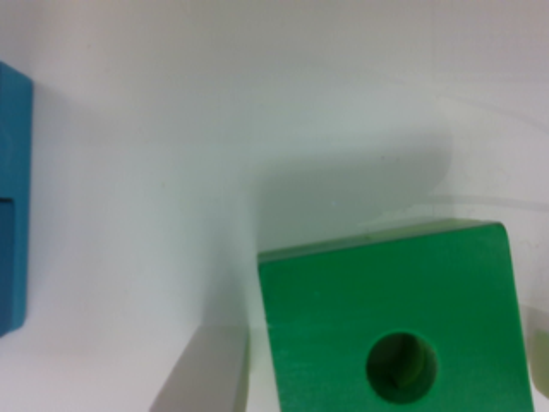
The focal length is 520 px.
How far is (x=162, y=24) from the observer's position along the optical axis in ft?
0.491

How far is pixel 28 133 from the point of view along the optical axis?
5.77 inches

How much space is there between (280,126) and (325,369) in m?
0.068

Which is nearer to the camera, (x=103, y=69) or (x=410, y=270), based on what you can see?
(x=410, y=270)

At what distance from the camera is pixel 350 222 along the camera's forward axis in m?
0.152

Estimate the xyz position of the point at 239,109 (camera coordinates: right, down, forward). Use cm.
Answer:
(-1.0, -2.7, 15.1)

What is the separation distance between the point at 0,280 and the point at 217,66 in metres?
0.081

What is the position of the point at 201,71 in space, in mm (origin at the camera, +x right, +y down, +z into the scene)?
(-21, -38, 150)

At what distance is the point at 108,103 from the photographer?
5.90 inches

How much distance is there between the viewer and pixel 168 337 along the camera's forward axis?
151 mm

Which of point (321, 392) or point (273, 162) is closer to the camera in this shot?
point (321, 392)

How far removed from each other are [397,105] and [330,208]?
3.5cm

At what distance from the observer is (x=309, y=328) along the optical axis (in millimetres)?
124

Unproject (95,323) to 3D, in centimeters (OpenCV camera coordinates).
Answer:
(-5.1, 3.4, 15.1)

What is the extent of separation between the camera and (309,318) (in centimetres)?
12.4

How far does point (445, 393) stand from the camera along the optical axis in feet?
0.406

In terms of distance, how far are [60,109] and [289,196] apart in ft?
0.226

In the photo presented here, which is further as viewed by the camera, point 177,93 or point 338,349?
point 177,93

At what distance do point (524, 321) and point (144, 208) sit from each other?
0.376ft

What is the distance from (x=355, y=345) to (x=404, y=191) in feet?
0.166

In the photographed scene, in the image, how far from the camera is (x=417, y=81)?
0.500 feet
